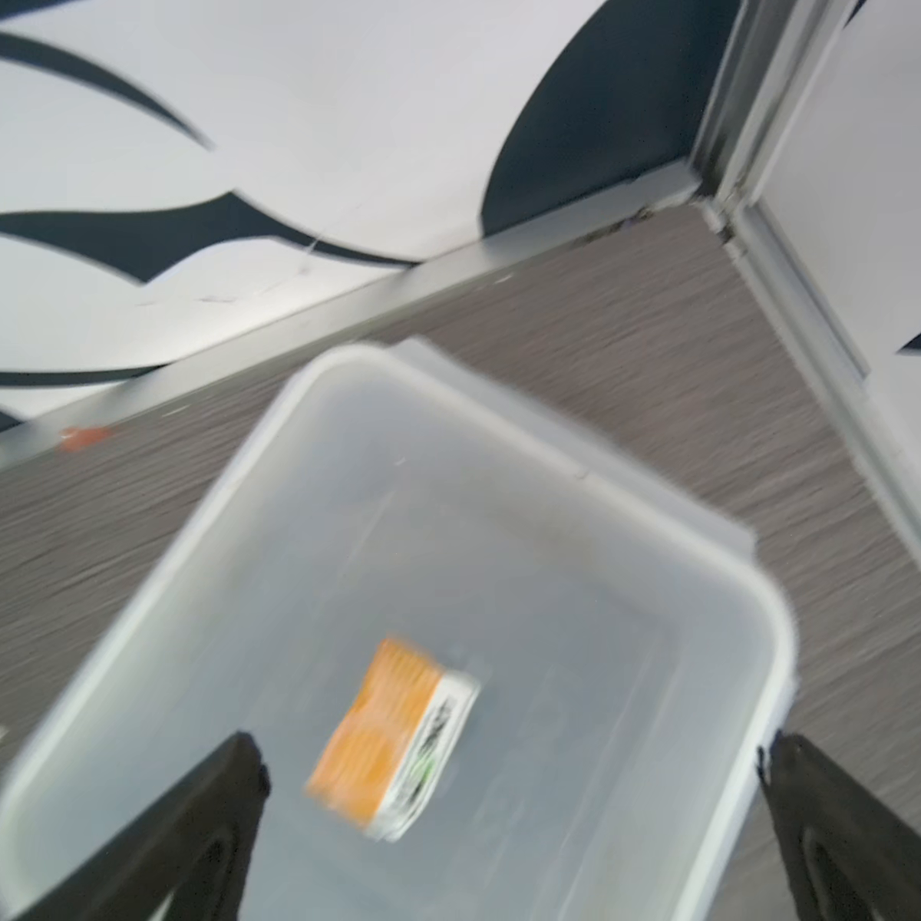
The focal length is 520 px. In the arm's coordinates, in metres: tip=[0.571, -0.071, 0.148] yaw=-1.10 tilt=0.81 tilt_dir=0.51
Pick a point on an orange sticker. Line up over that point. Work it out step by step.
Orange sticker: pixel (381, 728)
Where the gripper would land: (551, 707)
Offset right in the picture ≈ -0.043 m
Offset up in the picture ≈ 0.001 m
Picture right, in the arm's axes = (cos(yaw), sin(yaw)) = (cos(-1.10), sin(-1.10)) = (0.454, -0.891)
Picture up, in the arm's axes = (-sin(yaw), cos(yaw)) = (0.891, 0.454)
Move = offset right · picture right + offset up · picture up = -0.043 · (0.454, -0.891) + 0.001 · (0.891, 0.454) = (-0.019, 0.039) m
Target = tip + move = (0.571, -0.071) + (-0.019, 0.039) = (0.552, -0.032) m
Length of the move = √((-0.019)² + 0.039²) = 0.043 m
Already lined up (within 0.02 m)? 0.043 ≥ 0.02, so no
